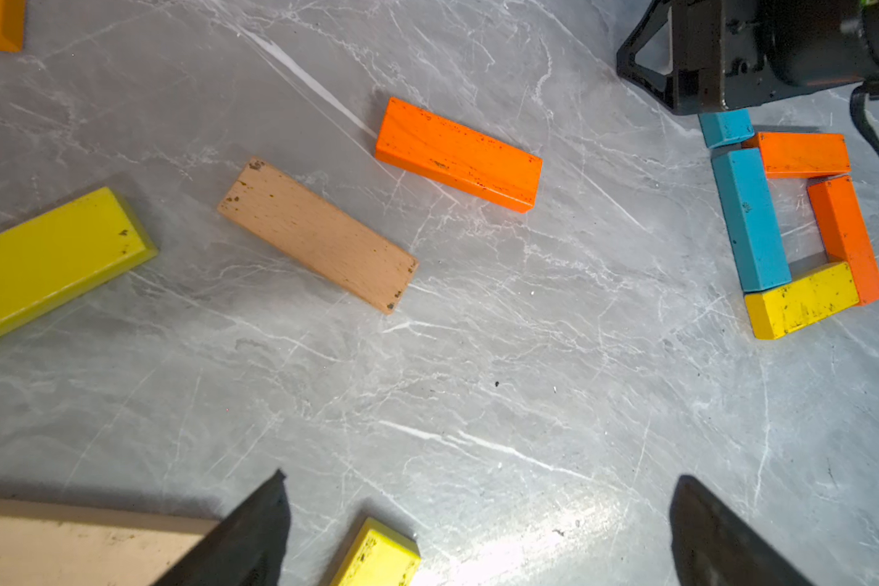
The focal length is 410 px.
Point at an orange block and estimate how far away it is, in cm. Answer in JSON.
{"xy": [458, 153], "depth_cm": 21.8}
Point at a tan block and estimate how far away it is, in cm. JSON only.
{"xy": [318, 235], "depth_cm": 19.3}
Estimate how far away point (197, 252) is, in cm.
19.0
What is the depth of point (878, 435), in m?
0.30
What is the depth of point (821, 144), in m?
0.30
